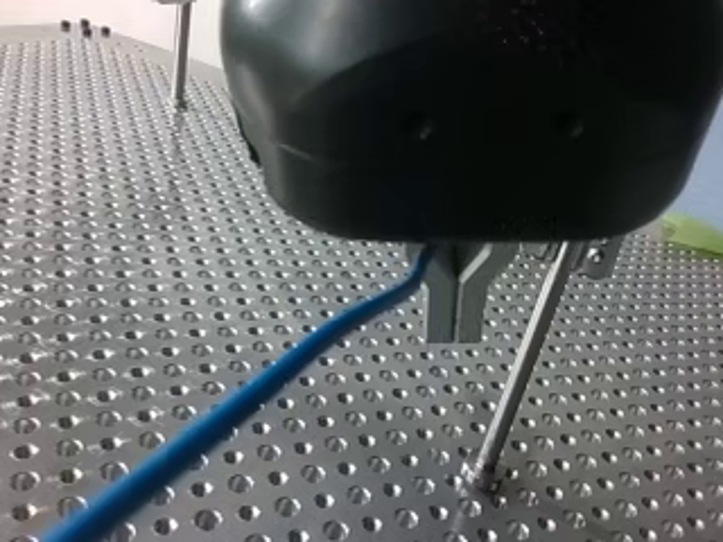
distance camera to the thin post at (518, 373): 0.258 meters.
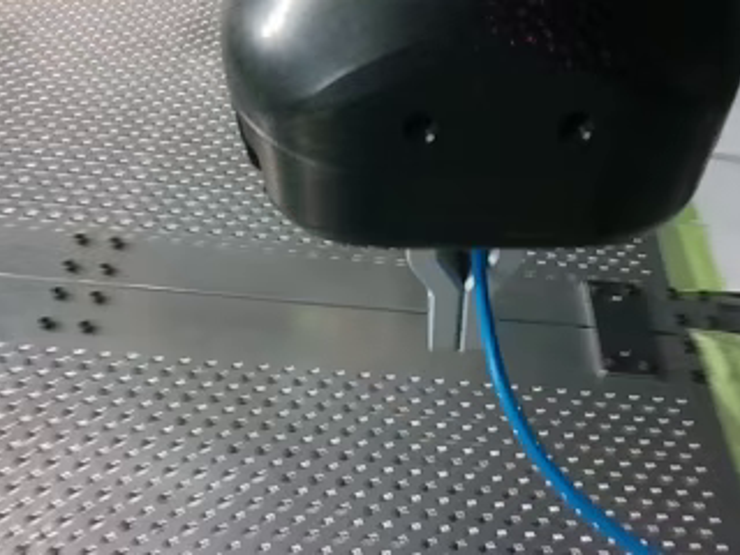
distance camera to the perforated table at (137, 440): 0.507 meters.
